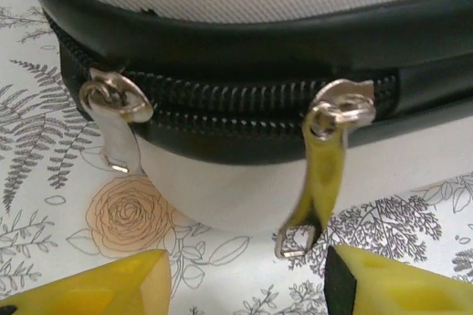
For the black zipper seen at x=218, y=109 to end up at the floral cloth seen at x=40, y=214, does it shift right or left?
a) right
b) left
b
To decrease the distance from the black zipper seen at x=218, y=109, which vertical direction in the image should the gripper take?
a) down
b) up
b
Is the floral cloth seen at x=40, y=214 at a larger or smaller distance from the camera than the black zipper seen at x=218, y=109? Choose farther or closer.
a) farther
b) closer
a
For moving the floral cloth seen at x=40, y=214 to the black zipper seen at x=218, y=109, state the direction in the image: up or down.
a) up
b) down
a
